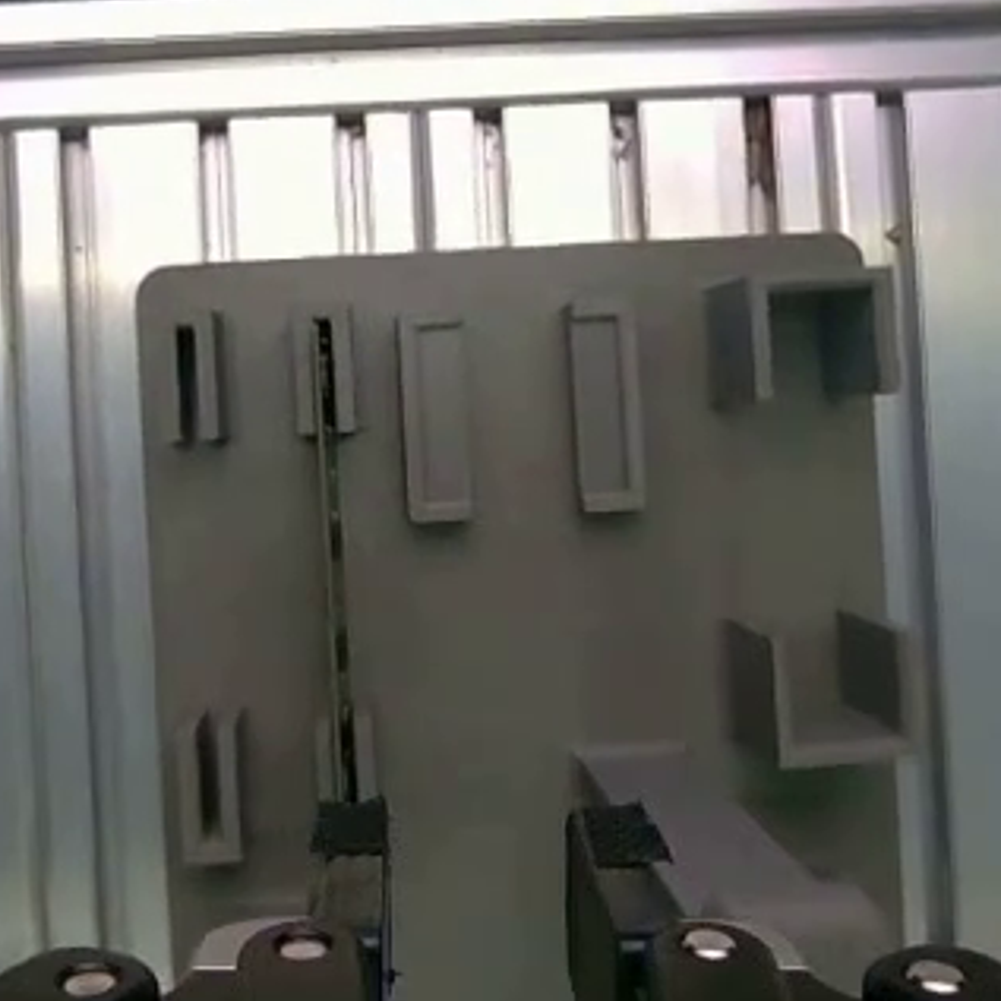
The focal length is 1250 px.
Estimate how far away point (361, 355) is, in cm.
35.0
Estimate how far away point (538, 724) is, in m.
0.350
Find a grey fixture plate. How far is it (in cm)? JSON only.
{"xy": [579, 494], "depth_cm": 34.6}
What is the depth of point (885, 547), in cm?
36.4
